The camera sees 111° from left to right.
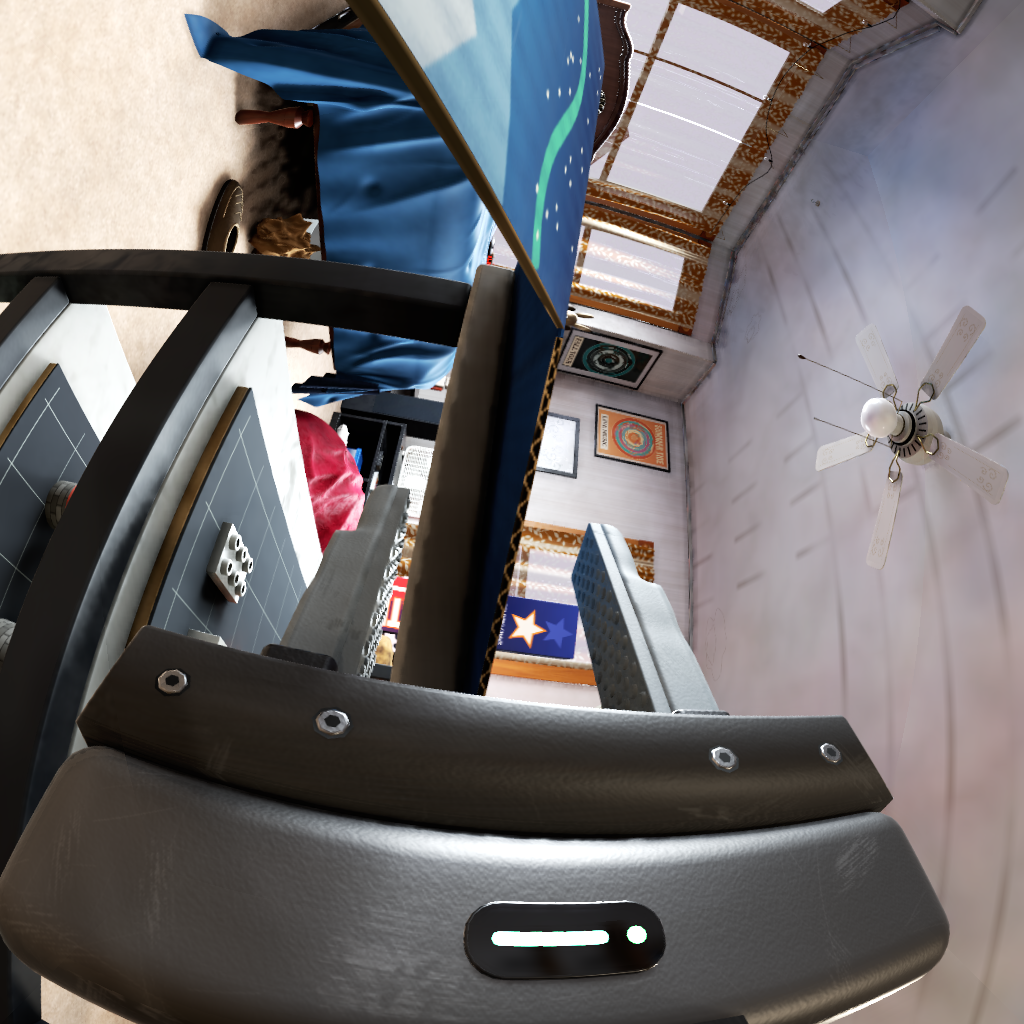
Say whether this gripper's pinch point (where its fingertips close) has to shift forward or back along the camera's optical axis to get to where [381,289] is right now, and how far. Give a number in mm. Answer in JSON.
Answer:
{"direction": "forward", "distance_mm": 117}

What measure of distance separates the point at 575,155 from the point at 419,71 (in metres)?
0.078

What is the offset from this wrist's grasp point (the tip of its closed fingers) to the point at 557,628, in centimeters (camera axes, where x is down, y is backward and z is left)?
(56.6, -238.5, -22.9)

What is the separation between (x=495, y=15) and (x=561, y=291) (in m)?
0.069

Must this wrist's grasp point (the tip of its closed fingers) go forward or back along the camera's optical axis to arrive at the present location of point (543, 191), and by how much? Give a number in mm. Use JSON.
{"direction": "back", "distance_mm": 75}

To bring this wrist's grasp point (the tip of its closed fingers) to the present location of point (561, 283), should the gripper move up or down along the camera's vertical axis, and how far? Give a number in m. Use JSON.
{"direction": "up", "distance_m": 0.057}

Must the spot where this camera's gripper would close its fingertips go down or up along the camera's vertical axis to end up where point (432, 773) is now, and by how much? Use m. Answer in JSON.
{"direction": "down", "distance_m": 0.022}

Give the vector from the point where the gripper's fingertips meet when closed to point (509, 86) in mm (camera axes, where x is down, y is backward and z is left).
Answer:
(-61, 101, -5)

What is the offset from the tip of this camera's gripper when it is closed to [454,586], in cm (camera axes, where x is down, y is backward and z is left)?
(1.9, -2.7, 1.5)

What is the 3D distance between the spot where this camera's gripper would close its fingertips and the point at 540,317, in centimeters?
6.8

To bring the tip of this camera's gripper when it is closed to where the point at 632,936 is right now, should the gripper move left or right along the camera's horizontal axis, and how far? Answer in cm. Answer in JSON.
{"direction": "right", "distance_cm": 1.6}

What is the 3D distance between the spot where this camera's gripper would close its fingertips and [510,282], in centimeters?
19.3

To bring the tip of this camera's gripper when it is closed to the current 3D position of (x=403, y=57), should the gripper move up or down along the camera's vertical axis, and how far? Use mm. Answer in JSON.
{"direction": "up", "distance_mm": 44}

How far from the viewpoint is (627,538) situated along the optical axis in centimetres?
381.0

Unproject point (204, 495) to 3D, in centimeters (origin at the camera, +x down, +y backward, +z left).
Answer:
(-0.8, -23.9, 15.8)

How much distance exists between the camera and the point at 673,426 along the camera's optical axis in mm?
4359

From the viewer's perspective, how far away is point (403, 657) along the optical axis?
0.163 metres

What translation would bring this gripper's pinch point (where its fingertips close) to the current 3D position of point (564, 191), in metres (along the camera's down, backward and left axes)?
(-0.072, 0.059, -0.016)

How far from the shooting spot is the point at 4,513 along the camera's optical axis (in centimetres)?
22.3

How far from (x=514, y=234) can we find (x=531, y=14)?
36 mm
